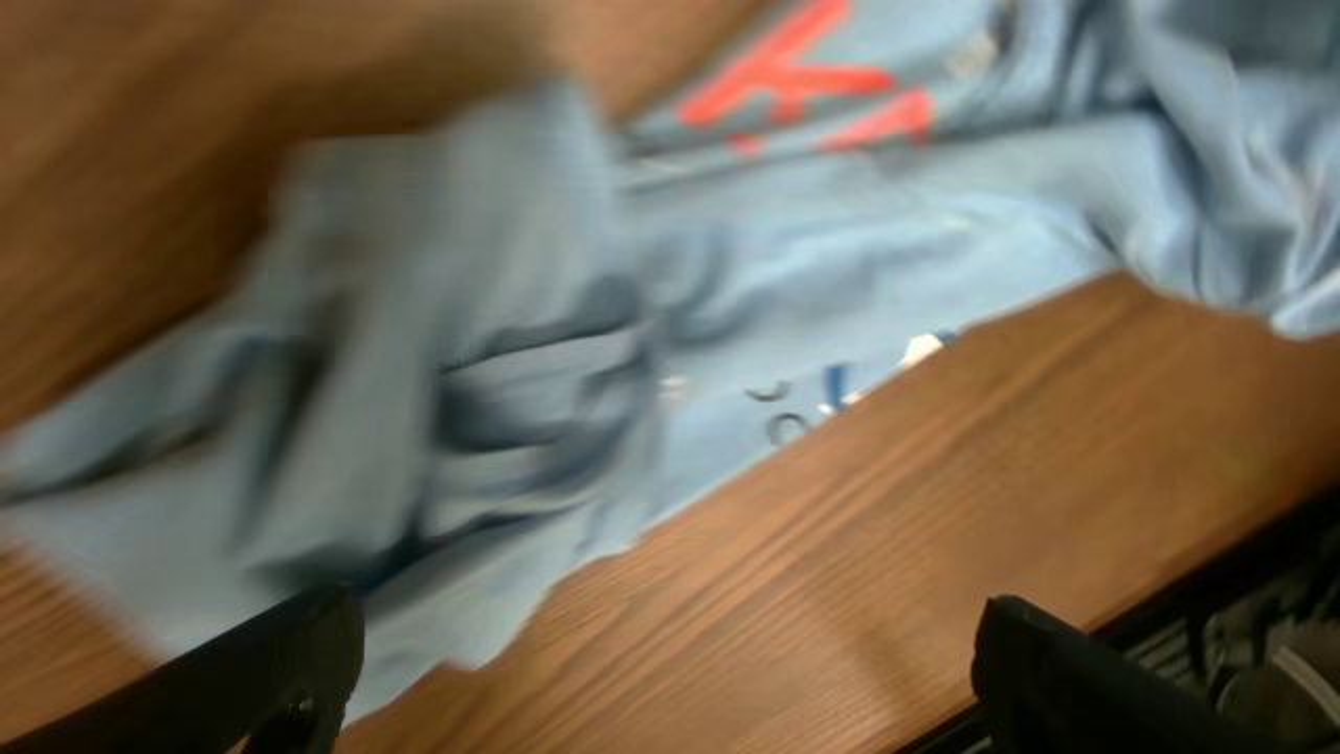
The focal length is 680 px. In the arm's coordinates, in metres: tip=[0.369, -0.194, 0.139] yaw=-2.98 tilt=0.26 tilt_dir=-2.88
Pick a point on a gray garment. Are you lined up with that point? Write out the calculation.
Gray garment: at (449, 401)
Going straight down, the gripper lands at: (569, 340)
Gap right in the image: about -0.034 m
Gap up in the image: about -0.013 m
Image right, in the arm's axes = (cos(yaw), sin(yaw)) = (cos(-2.98), sin(-2.98)) = (-0.987, -0.161)
Image up, in the arm's axes = (-sin(yaw), cos(yaw)) = (0.161, -0.987)
Move = gap right * image right + gap up * image up = -0.034 * (-0.987, -0.161) + (-0.013) * (0.161, -0.987) = (0.031, 0.018) m
New position = tip + move = (0.369, -0.194) + (0.031, 0.018) = (0.400, -0.176) m
Distance to move = sqrt(0.031^2 + 0.018^2) = 0.036 m
Lined up (within 0.02 m)? 0.036 >= 0.02, so no
